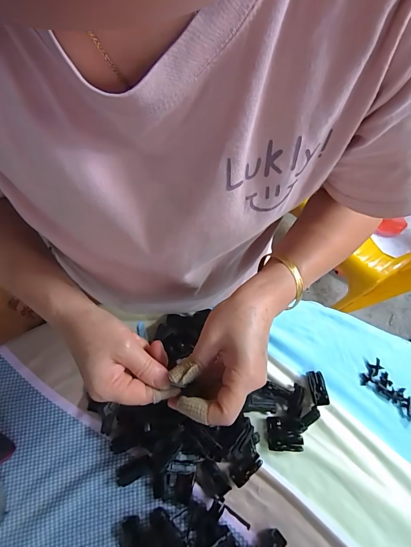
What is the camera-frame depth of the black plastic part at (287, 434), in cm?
43.7
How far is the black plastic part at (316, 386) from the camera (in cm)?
46.2
